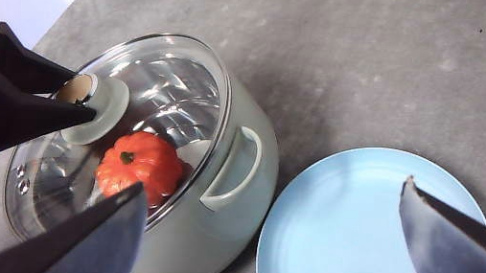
With respect to the orange-red pumpkin near x=140, y=161, the plate near x=362, y=244 is positioned to the right in the frame.
Toward the orange-red pumpkin near x=140, y=161, the plate near x=362, y=244 must move in the image in this vertical direction: up.
